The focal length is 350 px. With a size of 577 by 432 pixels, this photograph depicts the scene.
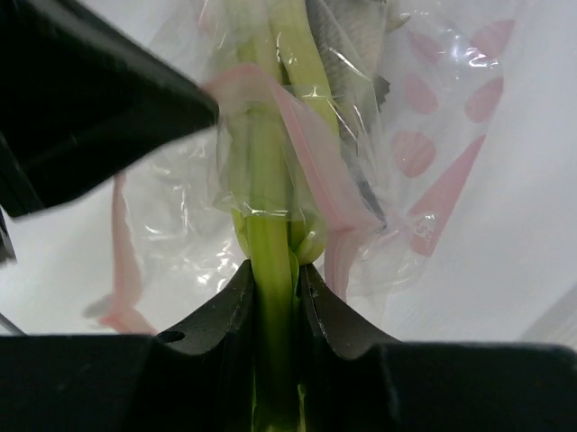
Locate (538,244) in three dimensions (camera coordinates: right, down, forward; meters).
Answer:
(0.188, 0.019, 0.263)

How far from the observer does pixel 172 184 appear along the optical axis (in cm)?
26.3

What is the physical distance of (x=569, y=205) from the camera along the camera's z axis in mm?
257

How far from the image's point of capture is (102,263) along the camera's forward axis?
28.1 cm

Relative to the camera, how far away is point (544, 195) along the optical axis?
25.7 centimetres

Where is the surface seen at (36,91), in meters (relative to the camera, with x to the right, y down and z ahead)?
(-0.070, -0.035, 0.096)

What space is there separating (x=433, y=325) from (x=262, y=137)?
0.222 meters

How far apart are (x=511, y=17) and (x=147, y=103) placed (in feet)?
0.827

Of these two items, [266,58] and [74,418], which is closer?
[74,418]

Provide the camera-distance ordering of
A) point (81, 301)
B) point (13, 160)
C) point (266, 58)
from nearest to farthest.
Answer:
point (13, 160), point (266, 58), point (81, 301)

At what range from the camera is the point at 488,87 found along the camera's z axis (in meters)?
0.246

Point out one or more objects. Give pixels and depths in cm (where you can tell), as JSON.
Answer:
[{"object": "silver-grey fish", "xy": [351, 36]}, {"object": "leek stalk", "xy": [270, 244], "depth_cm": 12.0}]

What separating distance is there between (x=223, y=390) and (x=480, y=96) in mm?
270

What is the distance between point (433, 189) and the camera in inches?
10.15

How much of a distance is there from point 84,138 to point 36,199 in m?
0.025

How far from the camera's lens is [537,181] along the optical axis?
0.838 ft

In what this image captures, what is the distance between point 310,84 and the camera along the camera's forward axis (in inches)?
5.71

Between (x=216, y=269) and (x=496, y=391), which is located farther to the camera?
(x=216, y=269)
